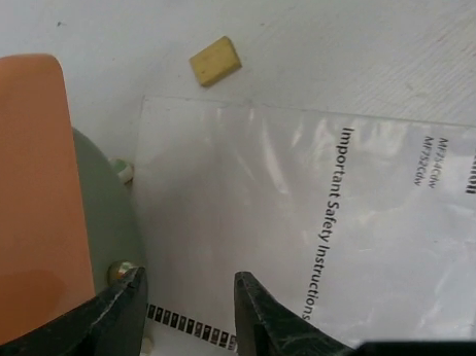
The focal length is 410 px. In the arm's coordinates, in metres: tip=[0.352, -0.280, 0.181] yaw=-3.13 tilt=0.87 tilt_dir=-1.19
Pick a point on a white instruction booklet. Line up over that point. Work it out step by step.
White instruction booklet: pixel (366, 219)
Going straight down, the gripper lands at: (282, 239)
Gap right in the image ≈ 0.056 m
Gap up in the image ≈ 0.015 m
Image right, in the arm's axes = (cos(yaw), sin(yaw)) = (cos(-3.13), sin(-3.13)) = (-1.000, -0.012)
Image up, in the arm's axes = (-sin(yaw), cos(yaw)) = (0.012, -1.000)
Move = gap right × image right + gap up × image up = 0.056 × (-1.000, -0.012) + 0.015 × (0.012, -1.000) = (-0.056, -0.016) m
Target = tip + move = (0.352, -0.280) + (-0.056, -0.016) = (0.296, -0.296) m
Length of the move = √((-0.056)² + (-0.016)²) = 0.058 m
Lined up already (within 0.02 m)? 0.058 ≥ 0.02, so no
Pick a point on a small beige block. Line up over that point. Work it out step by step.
Small beige block: pixel (216, 60)
Going straight down, the gripper lands at: (282, 239)
Gap right in the image ≈ -0.047 m
Gap up in the image ≈ 0.128 m
Image right, in the arm's axes = (cos(yaw), sin(yaw)) = (cos(-3.13), sin(-3.13)) = (-1.000, -0.012)
Image up, in the arm's axes = (-sin(yaw), cos(yaw)) = (0.012, -1.000)
Move = gap right × image right + gap up × image up = -0.047 × (-1.000, -0.012) + 0.128 × (0.012, -1.000) = (0.049, -0.127) m
Target = tip + move = (0.352, -0.280) + (0.049, -0.127) = (0.401, -0.407) m
Length of the move = √(0.049² + (-0.127)²) = 0.136 m
Lined up already (within 0.02 m)? 0.136 ≥ 0.02, so no
